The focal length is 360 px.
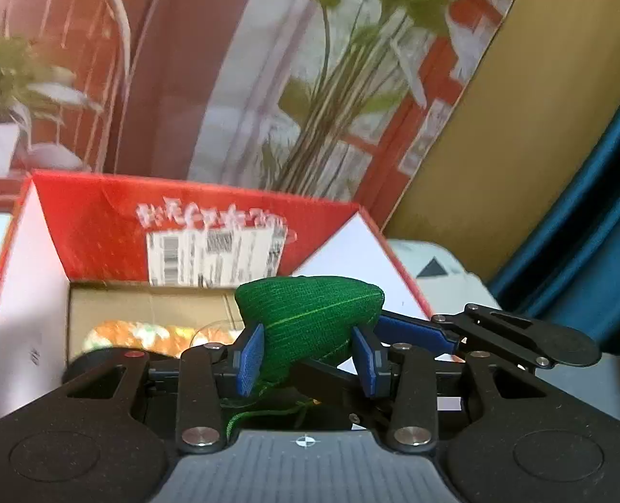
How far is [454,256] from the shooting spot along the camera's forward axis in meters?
0.682

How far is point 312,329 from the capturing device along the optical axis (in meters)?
0.140

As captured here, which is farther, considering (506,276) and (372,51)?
(506,276)

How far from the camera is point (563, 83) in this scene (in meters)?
0.454

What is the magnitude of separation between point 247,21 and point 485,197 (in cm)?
49.8

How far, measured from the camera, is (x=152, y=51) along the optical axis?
0.336 metres

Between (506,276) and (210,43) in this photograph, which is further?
(506,276)

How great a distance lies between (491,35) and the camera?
0.443m

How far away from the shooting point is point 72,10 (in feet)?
0.847

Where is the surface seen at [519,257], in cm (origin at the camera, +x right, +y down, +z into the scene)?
(40.6, 1.3, 61.4)

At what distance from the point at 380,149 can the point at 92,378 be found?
0.536 m

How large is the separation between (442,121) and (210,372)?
575 millimetres

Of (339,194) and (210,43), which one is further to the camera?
(339,194)

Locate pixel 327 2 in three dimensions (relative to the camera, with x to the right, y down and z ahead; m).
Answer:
(0.021, -0.301, 0.360)

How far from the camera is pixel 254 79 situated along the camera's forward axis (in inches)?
16.07

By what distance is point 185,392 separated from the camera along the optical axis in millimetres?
75

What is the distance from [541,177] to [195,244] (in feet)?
1.958

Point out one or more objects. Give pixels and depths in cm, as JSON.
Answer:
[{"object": "open red cardboard box", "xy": [97, 209], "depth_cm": 23.5}]
